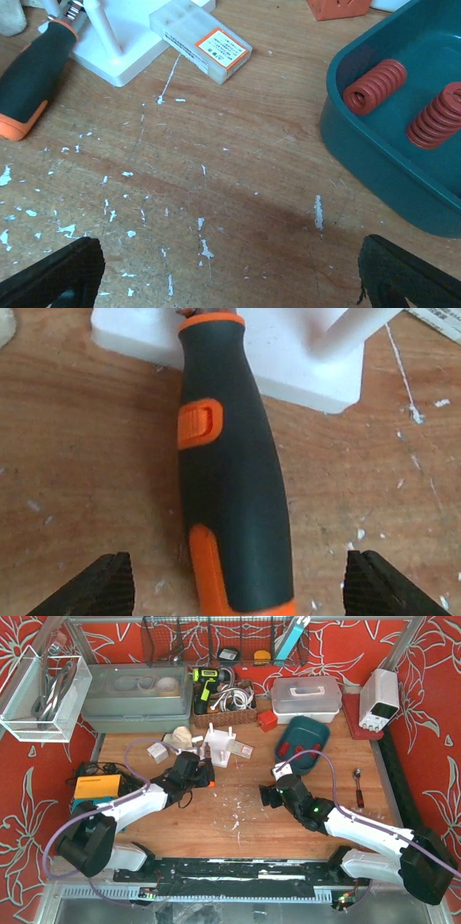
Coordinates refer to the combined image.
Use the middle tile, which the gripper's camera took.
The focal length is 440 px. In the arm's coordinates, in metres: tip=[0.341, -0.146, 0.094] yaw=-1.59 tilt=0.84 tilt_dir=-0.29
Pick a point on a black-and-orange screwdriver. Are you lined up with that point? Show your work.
Black-and-orange screwdriver: pixel (228, 482)
Where the gripper would land if it went straight down: (193, 575)
Offset right in the image ≈ 0.008 m
Offset up in the image ≈ 0.029 m
Image right, in the arm's axes = (cos(yaw), sin(yaw)) = (cos(-1.59), sin(-1.59)) = (-0.019, -1.000)
Image up, in the arm's axes = (-sin(yaw), cos(yaw)) = (1.000, -0.019)
Move = offset right × image right + offset up × image up = 0.008 × (-0.019, -1.000) + 0.029 × (1.000, -0.019) = (0.029, -0.009) m
New position = tip + move = (0.341, -0.146) + (0.029, -0.009) = (0.370, -0.155) m
Length of the move = √(0.029² + (-0.009)²) = 0.030 m
Lined up (within 0.02 m)? 0.030 ≥ 0.02, so no
